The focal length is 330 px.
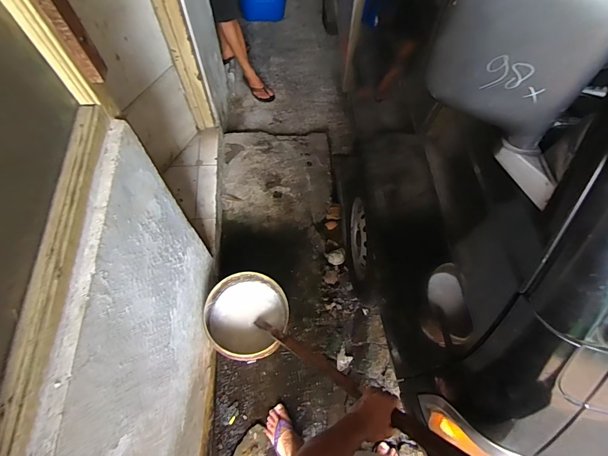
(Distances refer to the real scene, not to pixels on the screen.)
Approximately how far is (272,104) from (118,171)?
1.699m

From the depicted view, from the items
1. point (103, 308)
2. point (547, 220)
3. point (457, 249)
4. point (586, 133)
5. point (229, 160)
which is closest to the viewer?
point (586, 133)

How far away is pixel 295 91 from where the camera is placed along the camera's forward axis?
2.229 meters

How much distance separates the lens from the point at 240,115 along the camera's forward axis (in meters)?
2.118

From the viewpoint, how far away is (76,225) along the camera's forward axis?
21.16 inches

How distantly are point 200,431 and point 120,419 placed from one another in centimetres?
59.2

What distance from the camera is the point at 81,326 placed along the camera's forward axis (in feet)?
1.651

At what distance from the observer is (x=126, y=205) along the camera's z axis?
66.3 centimetres

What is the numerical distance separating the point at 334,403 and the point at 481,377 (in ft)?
3.202

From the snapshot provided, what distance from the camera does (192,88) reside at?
4.863 ft

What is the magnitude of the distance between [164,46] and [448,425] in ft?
4.908

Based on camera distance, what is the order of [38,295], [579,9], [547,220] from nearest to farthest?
[579,9]
[547,220]
[38,295]

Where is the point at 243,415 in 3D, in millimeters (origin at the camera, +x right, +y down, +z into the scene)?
(-235, 733, 1308)

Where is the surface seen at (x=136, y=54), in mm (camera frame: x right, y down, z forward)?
(-599, -620, 1195)

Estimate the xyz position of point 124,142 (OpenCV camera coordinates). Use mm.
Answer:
(-360, -172, 669)

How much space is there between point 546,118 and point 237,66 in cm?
222.9

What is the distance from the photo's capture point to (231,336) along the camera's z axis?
119.4cm

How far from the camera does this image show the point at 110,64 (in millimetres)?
1115

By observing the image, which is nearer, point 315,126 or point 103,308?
point 103,308

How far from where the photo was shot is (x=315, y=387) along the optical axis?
1.376m

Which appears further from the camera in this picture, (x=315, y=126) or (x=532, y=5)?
(x=315, y=126)

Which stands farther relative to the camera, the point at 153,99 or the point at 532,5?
the point at 153,99

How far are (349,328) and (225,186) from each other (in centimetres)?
95.1
